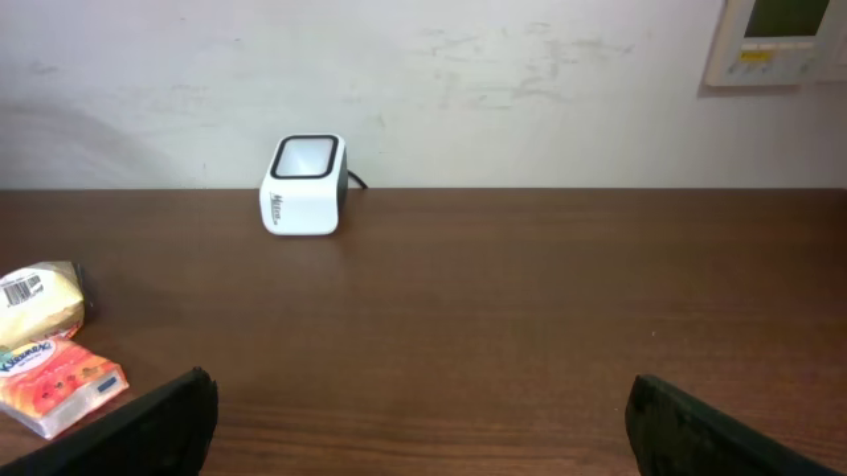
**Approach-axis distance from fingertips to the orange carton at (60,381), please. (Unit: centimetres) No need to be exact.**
About 15 cm

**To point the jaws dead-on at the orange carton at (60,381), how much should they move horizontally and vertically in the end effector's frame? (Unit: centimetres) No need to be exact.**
Left 24 cm / down 14 cm

